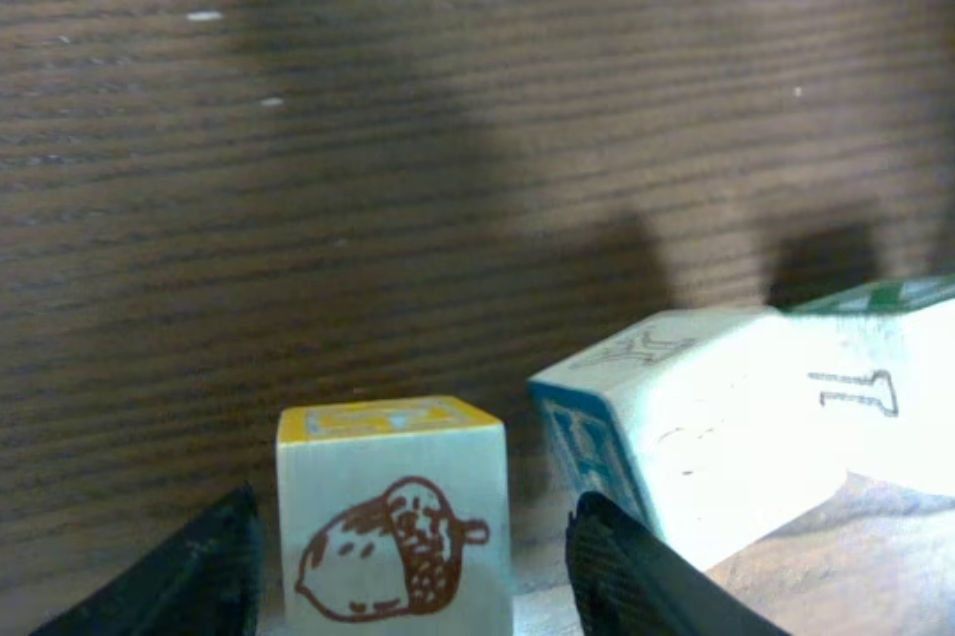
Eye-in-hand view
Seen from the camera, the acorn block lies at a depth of 7 cm.
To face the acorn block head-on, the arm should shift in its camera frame up.
